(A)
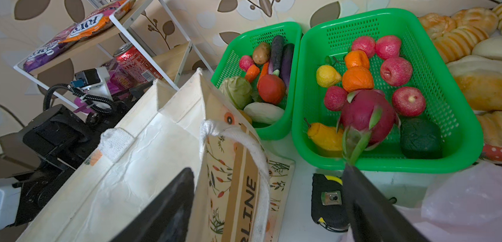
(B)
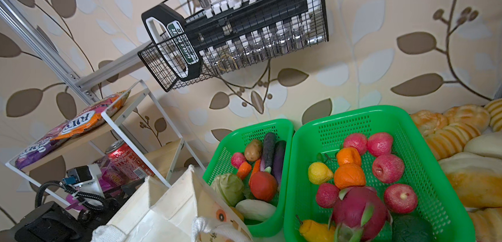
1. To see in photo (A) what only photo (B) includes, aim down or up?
Up.
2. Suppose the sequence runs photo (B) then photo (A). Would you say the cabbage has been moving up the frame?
Yes.
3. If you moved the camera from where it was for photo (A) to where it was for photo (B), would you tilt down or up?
Up.
